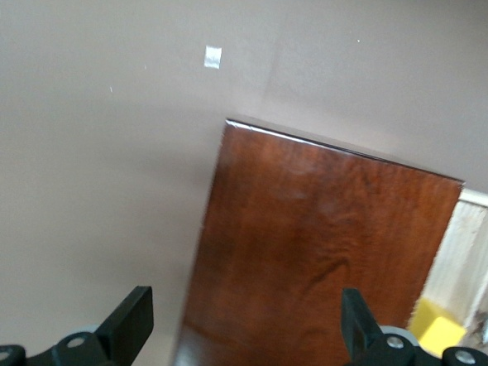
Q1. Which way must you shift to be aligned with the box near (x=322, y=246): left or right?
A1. right

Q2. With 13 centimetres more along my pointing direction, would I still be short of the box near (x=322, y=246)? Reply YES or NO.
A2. YES

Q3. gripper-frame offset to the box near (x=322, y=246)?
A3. 6.9 centimetres right / 2.9 centimetres down / 17.5 centimetres forward

